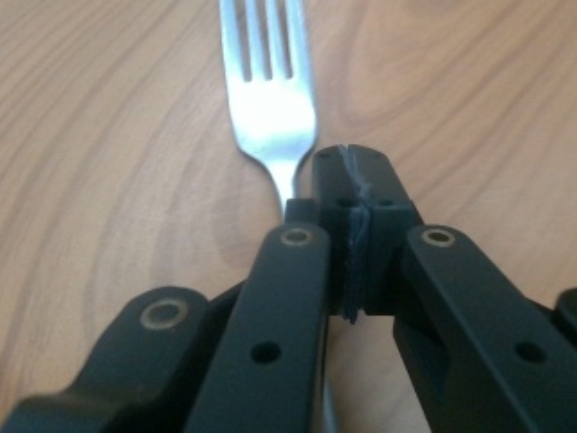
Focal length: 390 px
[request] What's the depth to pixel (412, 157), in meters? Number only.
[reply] 0.115
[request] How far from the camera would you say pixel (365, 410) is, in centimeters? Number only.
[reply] 11.0
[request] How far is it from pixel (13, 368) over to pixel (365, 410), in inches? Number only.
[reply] 3.7
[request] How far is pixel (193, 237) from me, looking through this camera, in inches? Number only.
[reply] 4.3
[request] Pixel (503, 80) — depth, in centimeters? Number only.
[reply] 12.0
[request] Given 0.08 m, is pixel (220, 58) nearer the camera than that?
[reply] nope
